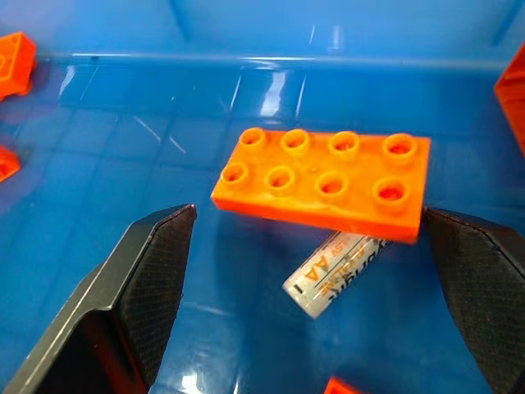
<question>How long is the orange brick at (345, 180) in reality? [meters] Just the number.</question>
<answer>0.058</answer>
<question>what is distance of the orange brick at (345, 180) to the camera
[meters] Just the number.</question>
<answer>0.088</answer>
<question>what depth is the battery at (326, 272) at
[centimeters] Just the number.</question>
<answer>9.4</answer>
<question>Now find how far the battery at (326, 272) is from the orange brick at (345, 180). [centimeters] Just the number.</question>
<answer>2.7</answer>
